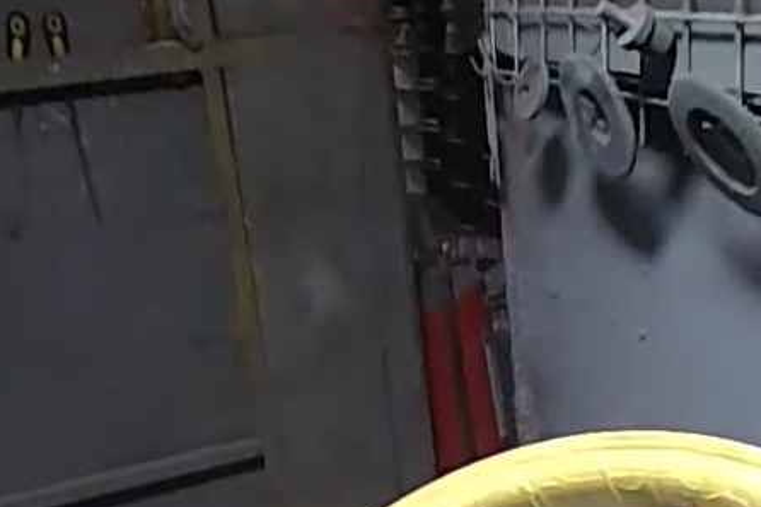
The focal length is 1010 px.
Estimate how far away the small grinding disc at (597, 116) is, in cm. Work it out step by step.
Edge pixels: (572, 53), (624, 177)
Real span ≈ 10.7 cm
Apparent span = √((624 - 572)² + (177 - 53)²) = 134 px
Depth = focal length · real span / apparent span = 1010 · 10.7 / 134 = 80.6 cm
